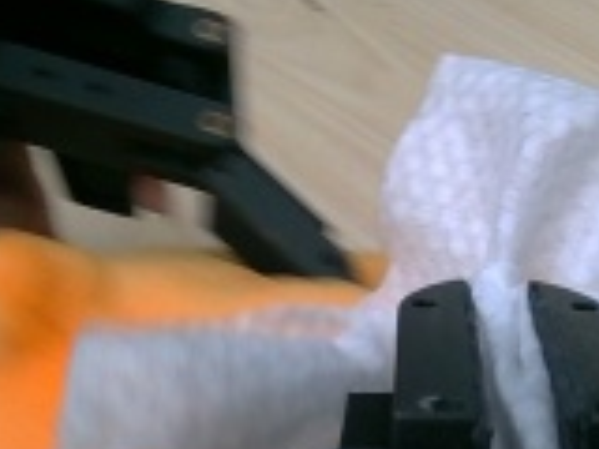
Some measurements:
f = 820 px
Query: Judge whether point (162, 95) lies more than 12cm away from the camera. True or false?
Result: true
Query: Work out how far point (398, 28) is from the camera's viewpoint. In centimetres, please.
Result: 37.9cm
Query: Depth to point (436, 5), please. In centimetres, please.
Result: 38.4cm
